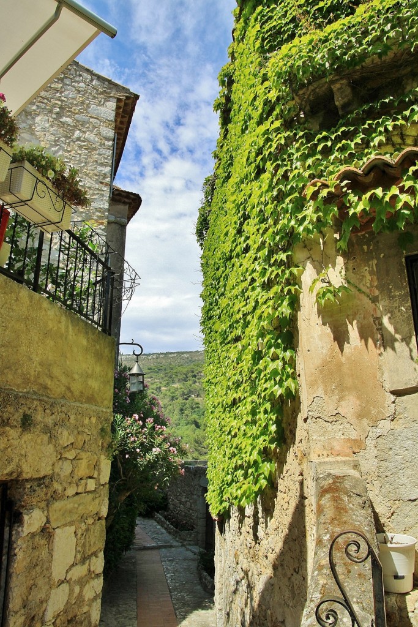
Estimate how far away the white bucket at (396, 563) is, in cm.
291.6
